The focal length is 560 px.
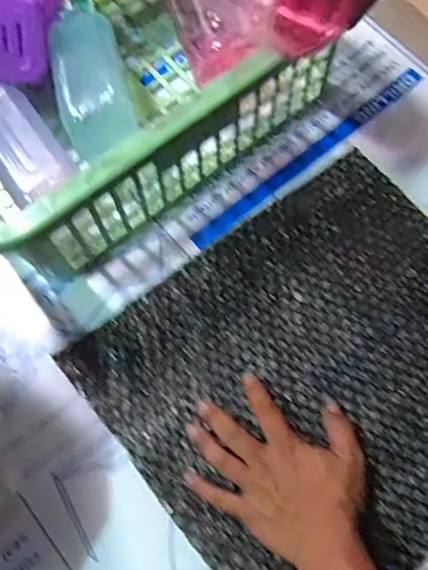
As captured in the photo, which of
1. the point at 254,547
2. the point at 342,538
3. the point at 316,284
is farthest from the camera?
the point at 316,284

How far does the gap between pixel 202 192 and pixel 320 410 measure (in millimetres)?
246

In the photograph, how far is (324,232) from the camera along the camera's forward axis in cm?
54.2

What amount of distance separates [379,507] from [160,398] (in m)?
0.204

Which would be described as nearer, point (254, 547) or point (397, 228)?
point (254, 547)

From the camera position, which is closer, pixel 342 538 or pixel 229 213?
pixel 342 538

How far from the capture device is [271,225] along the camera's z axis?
1.801 ft

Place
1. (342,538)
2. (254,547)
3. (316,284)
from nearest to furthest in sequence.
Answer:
(342,538)
(254,547)
(316,284)

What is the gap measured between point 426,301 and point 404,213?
0.093 meters

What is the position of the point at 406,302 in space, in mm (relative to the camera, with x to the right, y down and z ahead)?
(178, 19, 505)

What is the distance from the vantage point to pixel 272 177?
0.573m

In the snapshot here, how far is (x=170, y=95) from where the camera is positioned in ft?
2.016

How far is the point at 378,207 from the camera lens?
0.548 m

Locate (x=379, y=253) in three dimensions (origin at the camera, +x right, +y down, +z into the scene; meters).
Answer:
(0.160, -0.027, 0.528)

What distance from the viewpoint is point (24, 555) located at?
440 millimetres

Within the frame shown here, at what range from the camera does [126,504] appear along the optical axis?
44.8 cm

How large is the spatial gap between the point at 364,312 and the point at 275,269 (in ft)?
0.300

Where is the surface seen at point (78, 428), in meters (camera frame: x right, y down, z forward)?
(-0.113, 0.125, 0.479)

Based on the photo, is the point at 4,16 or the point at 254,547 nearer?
the point at 254,547

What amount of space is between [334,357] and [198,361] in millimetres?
121

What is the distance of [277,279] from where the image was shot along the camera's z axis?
52.4cm

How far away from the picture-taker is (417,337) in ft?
1.601

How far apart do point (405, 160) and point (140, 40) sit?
31.3 centimetres
